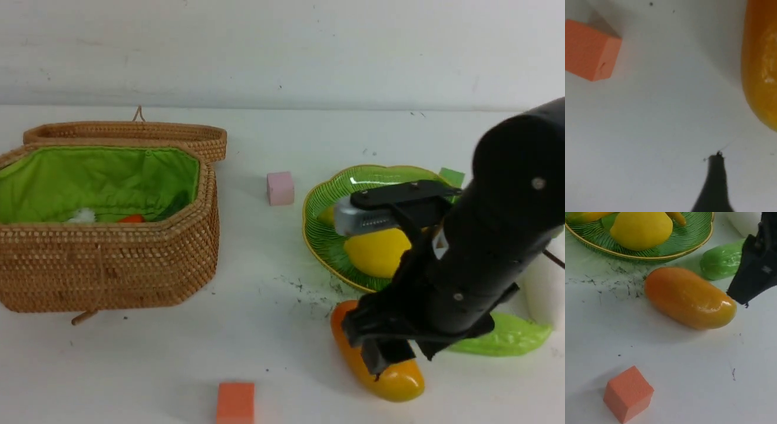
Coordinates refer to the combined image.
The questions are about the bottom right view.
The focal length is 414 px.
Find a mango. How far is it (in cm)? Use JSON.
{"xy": [690, 298], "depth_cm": 49.7}
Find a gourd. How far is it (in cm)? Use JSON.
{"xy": [723, 259], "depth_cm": 58.4}
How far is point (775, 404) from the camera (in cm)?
49.0
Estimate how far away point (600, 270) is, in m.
0.572
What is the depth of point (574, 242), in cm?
59.8
